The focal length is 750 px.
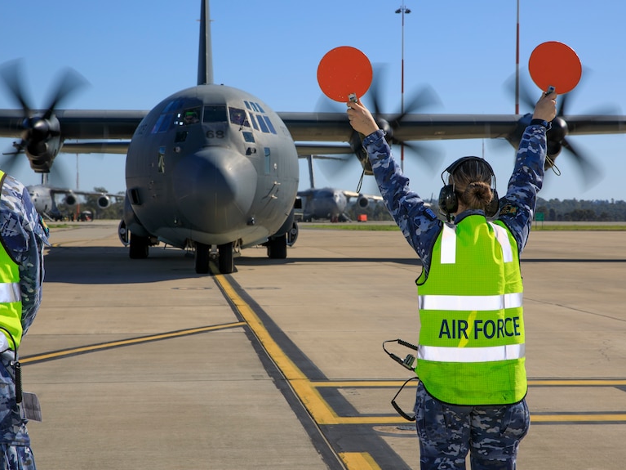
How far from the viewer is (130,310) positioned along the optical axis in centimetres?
1039

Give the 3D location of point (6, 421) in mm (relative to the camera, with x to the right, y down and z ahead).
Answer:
(-1051, 639, 2572)

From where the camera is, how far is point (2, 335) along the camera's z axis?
260 cm

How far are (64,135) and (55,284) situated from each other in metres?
8.23

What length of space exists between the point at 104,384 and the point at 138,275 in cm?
959

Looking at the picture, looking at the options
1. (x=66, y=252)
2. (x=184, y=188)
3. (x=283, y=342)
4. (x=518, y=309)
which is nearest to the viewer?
(x=518, y=309)

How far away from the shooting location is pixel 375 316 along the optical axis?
32.7ft

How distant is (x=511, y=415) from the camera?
2.94 metres

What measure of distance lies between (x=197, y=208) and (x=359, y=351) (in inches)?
266

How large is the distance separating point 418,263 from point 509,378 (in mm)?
17295

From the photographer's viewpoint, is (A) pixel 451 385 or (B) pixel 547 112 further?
(B) pixel 547 112

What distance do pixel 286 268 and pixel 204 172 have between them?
4798 mm

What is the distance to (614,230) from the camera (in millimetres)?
55367

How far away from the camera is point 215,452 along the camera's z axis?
4477 mm

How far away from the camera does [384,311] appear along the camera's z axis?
34.5 feet

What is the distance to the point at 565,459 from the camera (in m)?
4.41

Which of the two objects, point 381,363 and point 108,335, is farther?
point 108,335

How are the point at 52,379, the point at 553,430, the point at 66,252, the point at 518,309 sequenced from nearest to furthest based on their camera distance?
1. the point at 518,309
2. the point at 553,430
3. the point at 52,379
4. the point at 66,252

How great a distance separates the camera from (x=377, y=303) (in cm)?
1131

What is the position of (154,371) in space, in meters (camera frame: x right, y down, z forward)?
(-1.39, 1.20, 6.60)

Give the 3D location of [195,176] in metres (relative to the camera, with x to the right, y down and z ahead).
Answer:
(-2.12, -1.05, 13.55)

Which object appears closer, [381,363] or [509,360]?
[509,360]

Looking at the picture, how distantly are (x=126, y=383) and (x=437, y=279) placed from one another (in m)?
3.83
